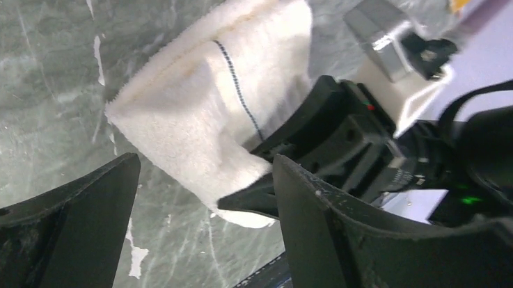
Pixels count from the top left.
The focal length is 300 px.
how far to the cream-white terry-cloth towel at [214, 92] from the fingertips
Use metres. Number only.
0.065
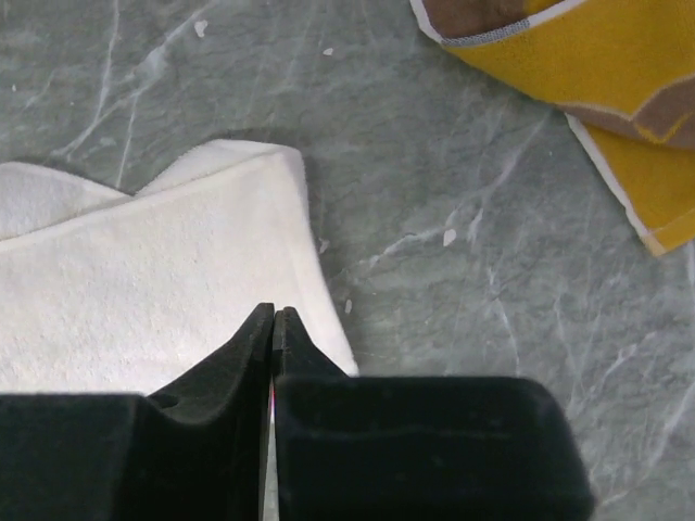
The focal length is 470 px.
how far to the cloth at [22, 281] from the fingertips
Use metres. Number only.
0.207
